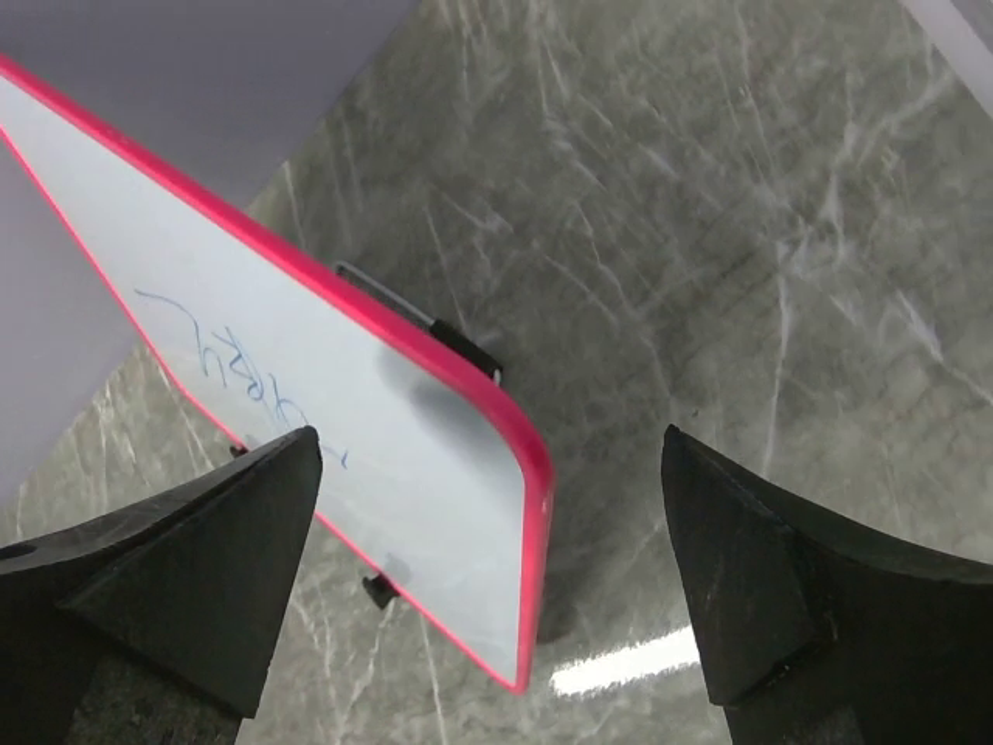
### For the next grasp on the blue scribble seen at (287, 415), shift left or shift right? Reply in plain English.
Relative to my fingers, the blue scribble seen at (287, 415) is on my left.

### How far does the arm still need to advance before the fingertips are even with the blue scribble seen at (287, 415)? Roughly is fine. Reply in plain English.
Along the tool axis, the blue scribble seen at (287, 415) sits beyond the tool tip by 0.08 meters.

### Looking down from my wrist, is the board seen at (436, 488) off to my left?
yes

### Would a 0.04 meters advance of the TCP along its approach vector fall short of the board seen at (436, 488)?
no

